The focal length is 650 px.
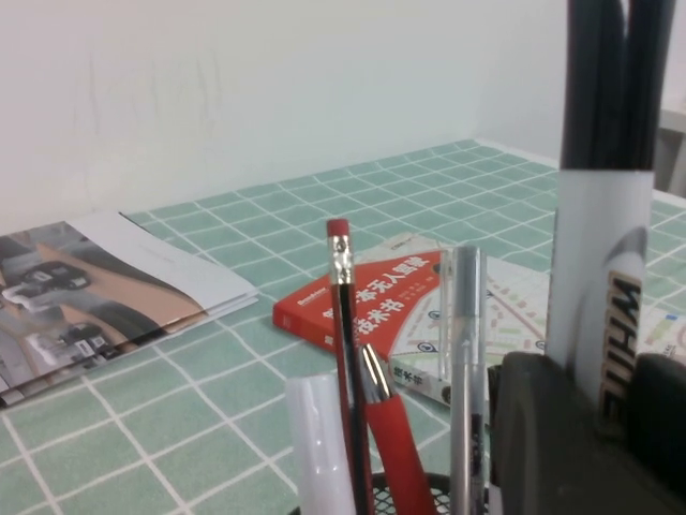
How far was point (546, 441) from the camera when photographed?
8.1 centimetres

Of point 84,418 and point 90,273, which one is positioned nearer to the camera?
point 84,418

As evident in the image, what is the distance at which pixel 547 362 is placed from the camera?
0.109 metres

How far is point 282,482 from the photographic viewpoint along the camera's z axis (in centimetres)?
32.8

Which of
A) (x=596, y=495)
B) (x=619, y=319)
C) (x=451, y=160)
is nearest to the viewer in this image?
(x=596, y=495)

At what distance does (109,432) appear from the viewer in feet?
1.170

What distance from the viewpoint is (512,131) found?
3.158 ft

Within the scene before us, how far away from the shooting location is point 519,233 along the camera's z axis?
63.3cm

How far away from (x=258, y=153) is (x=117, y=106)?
6.60 inches

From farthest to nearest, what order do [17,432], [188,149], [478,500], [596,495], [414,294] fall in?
[188,149]
[414,294]
[17,432]
[478,500]
[596,495]

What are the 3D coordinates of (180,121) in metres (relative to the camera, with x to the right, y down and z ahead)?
(-0.156, -0.145, 0.653)

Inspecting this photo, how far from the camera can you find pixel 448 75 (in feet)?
2.780

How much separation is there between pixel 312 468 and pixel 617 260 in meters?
0.109

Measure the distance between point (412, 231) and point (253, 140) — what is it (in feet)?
0.697

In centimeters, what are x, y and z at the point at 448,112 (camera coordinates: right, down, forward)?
(15.0, -20.7, 87.4)

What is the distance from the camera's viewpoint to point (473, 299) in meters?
0.196

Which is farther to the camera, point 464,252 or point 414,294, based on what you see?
point 414,294

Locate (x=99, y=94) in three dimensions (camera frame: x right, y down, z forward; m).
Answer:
(-0.215, -0.155, 0.592)

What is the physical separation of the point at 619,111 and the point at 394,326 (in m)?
0.349

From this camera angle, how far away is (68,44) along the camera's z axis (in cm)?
55.9

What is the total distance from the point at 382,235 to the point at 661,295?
242 mm

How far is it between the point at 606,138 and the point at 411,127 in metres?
0.772

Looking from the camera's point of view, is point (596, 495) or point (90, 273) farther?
point (90, 273)
